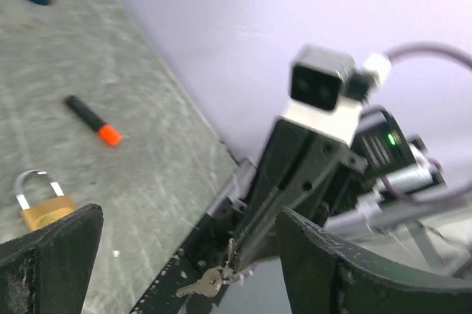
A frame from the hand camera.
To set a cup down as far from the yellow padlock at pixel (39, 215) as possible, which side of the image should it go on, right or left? right
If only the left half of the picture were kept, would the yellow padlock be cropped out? no
